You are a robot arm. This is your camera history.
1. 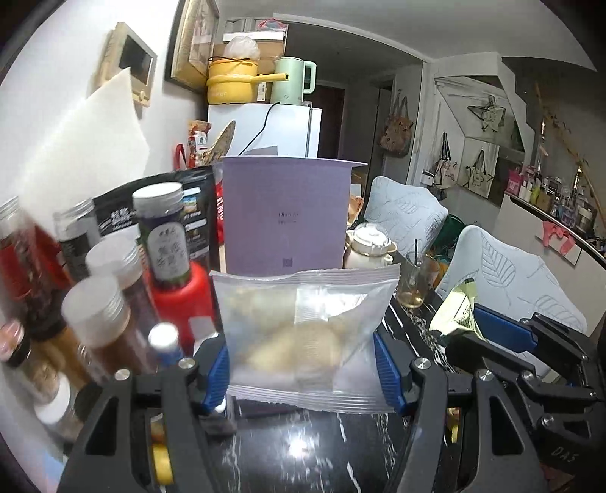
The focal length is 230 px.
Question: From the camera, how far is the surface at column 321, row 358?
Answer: roughly 9.7cm

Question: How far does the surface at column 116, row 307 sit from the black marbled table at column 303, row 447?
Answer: roughly 26.9cm

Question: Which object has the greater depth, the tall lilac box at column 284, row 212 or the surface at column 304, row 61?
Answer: the surface at column 304, row 61

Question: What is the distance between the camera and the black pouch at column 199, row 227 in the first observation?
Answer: roughly 35.2cm

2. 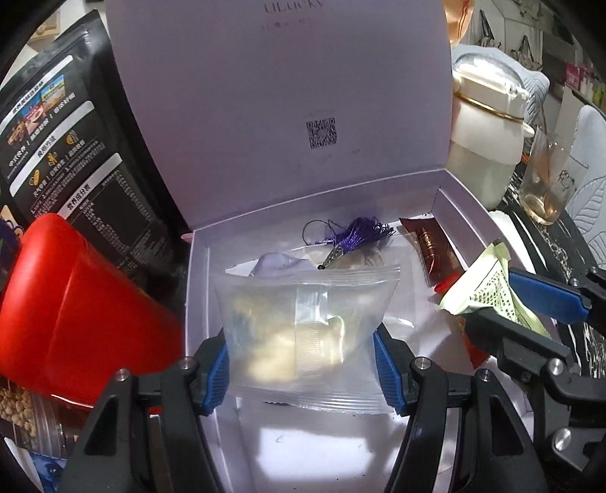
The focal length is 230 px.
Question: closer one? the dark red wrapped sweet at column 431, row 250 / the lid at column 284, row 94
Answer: the lid

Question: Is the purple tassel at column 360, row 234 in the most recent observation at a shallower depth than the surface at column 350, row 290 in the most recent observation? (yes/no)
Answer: no

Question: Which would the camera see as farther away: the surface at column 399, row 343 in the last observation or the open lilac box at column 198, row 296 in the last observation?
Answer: the open lilac box at column 198, row 296 in the last observation

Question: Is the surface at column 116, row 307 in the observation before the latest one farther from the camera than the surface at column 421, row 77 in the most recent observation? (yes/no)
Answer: yes

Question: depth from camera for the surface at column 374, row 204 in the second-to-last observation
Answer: roughly 94.1cm

